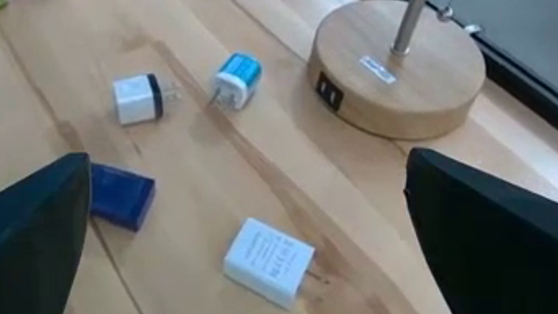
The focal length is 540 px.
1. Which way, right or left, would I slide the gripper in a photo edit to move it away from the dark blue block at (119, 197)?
Right.
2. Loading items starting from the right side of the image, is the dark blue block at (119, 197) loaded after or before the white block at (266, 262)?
After.
